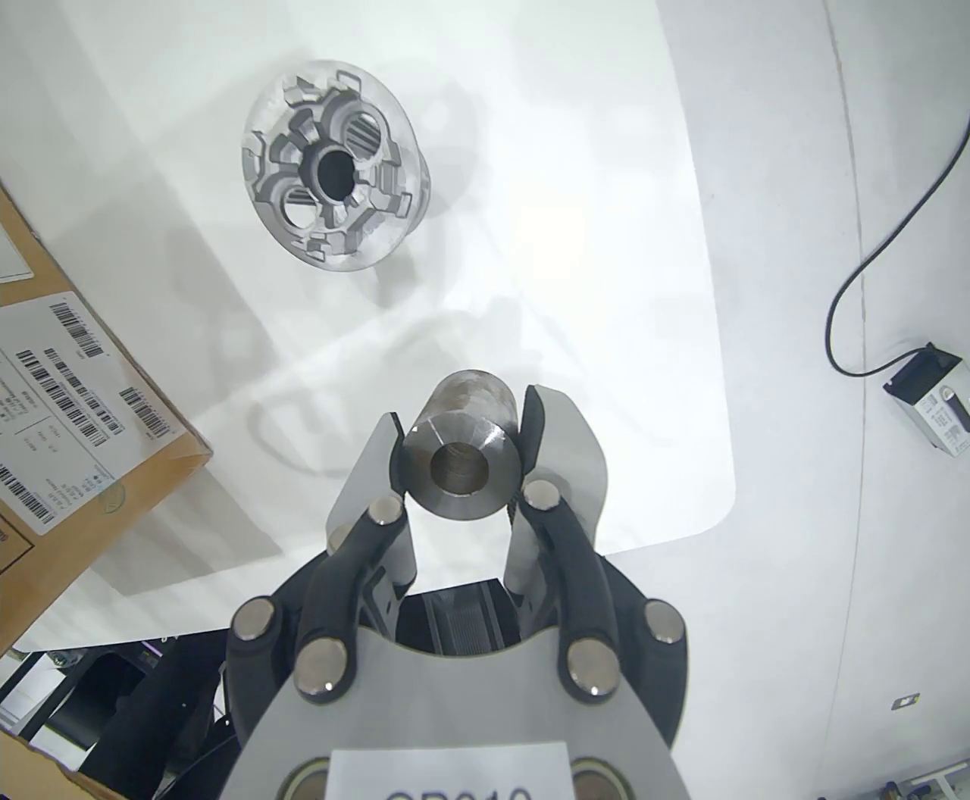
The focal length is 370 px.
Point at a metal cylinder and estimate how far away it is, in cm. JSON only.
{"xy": [463, 467], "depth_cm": 10.7}
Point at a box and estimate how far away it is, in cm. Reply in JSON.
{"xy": [92, 442], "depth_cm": 18.3}
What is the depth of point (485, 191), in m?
0.159
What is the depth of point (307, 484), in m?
0.241
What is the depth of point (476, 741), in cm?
4.8
